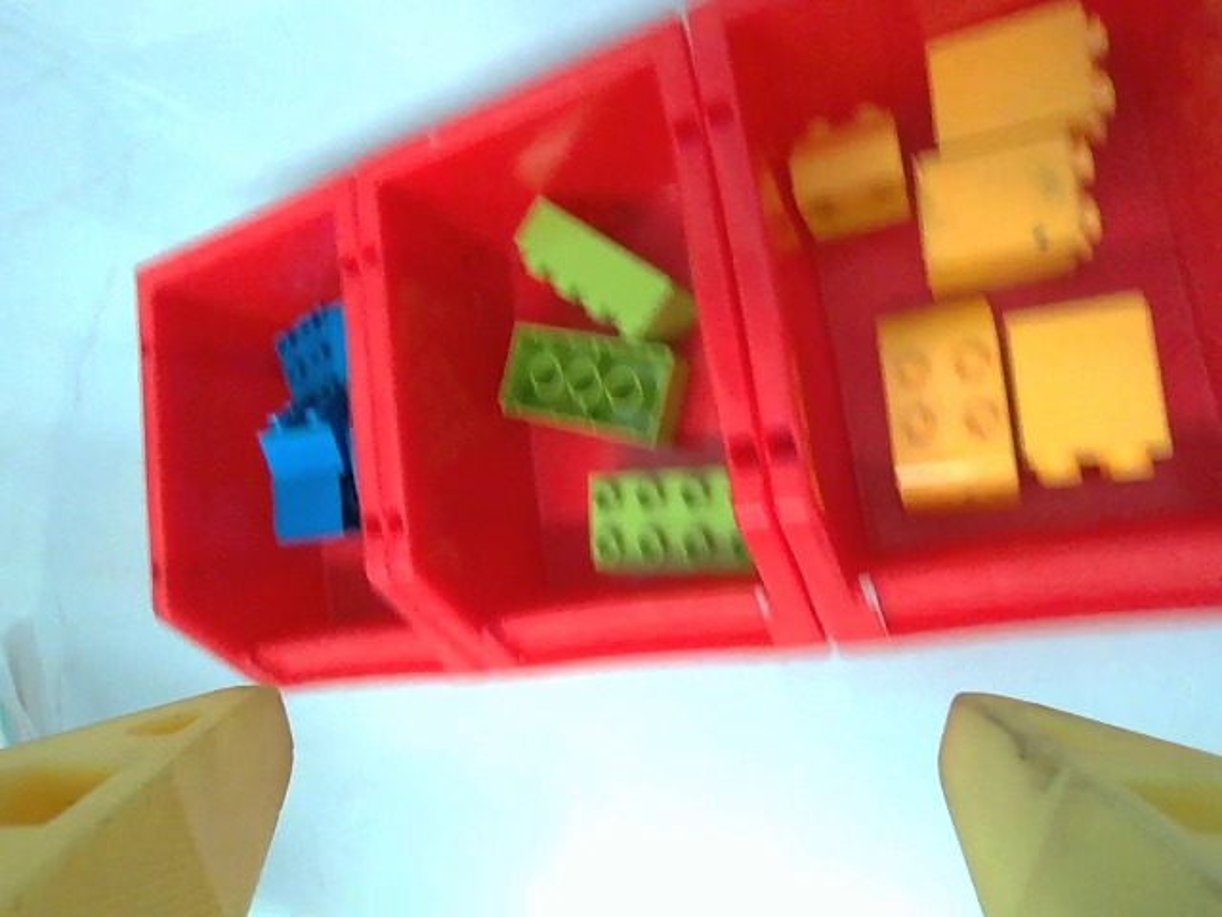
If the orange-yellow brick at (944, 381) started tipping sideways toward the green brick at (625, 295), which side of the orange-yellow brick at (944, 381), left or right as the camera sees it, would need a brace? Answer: Left
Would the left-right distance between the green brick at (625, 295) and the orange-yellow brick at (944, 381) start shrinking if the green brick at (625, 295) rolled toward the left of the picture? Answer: No
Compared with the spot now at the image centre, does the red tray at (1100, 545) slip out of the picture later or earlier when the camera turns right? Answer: Later
